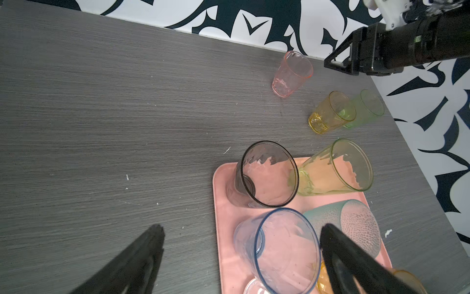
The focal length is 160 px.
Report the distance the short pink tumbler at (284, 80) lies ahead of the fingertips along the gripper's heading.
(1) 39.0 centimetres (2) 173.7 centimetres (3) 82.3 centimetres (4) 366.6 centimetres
1

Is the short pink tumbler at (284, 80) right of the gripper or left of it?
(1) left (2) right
2

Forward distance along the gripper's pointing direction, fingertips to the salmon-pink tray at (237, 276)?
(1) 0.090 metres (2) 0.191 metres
1

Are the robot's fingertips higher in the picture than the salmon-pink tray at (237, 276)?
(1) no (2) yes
2

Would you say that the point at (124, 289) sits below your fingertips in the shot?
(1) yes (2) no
1

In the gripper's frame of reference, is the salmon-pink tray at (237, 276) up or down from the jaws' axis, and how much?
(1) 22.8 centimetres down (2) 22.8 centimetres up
1

